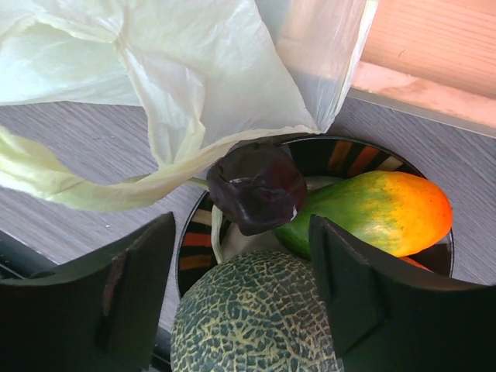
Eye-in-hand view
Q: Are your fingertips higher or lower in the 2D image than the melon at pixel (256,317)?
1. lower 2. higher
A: 2
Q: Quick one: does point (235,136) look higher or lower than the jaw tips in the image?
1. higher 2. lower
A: 1
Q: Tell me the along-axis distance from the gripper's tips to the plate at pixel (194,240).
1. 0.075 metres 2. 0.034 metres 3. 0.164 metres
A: 2
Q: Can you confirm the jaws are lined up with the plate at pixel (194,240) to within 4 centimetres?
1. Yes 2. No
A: 2
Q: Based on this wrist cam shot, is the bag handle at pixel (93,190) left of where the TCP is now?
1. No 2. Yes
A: 2
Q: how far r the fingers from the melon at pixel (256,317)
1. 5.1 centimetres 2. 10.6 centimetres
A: 1
